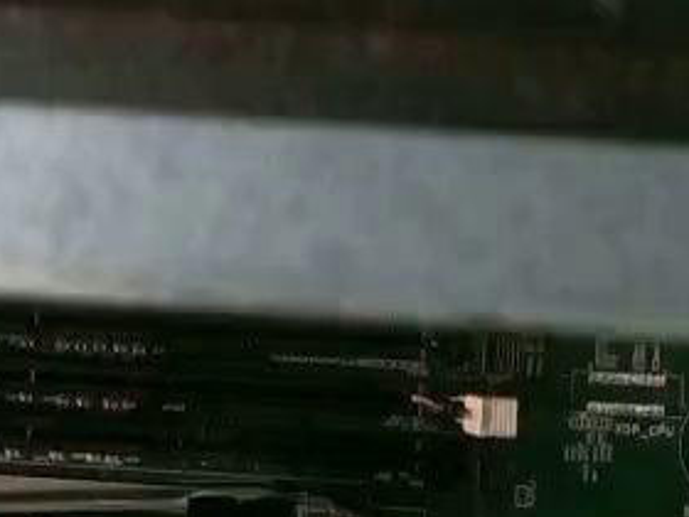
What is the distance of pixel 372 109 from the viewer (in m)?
0.034

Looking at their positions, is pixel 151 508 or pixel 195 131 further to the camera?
pixel 151 508

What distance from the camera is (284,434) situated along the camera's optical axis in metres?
0.184

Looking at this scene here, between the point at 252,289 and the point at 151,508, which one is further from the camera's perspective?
the point at 151,508

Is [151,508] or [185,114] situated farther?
[151,508]

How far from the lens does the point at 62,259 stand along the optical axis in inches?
1.27

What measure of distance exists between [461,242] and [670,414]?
0.176m

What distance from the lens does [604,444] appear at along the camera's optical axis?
0.197 metres

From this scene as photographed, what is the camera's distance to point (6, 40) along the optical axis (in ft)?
0.102

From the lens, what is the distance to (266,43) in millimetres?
33

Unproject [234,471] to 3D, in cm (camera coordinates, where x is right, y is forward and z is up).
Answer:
(-2.0, 18.3, -3.9)

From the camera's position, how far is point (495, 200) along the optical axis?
35mm

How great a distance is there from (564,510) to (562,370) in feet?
0.085

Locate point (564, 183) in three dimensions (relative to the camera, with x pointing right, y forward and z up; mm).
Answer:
(8, 36, 3)

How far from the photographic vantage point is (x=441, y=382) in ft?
0.613

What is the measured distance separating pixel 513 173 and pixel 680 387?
176mm

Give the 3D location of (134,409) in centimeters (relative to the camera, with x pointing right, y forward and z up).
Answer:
(-3.8, 17.9, -2.8)

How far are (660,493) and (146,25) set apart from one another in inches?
7.36

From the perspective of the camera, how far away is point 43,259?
3.2 cm
